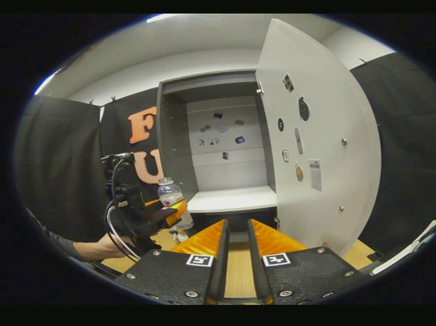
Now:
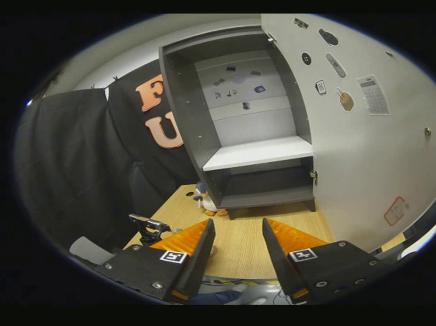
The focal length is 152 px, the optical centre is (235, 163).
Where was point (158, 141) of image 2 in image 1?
[139, 175]
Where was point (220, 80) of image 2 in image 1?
[206, 127]
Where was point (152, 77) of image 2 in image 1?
[146, 108]
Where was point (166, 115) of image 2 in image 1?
[152, 152]
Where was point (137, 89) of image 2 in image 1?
[129, 117]
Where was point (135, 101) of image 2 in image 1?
[125, 130]
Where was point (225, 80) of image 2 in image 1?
[210, 127]
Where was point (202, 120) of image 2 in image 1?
[185, 166]
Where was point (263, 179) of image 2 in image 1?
[233, 223]
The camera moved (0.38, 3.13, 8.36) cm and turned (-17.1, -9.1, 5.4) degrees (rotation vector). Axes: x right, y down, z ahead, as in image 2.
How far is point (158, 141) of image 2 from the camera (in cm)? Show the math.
Match in image 1: (139, 175)
Lens distortion: too large to triangulate
Depth ~ 102.0 cm
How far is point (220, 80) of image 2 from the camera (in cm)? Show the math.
Match in image 1: (206, 127)
Lens distortion: too large to triangulate
Depth ~ 67.0 cm
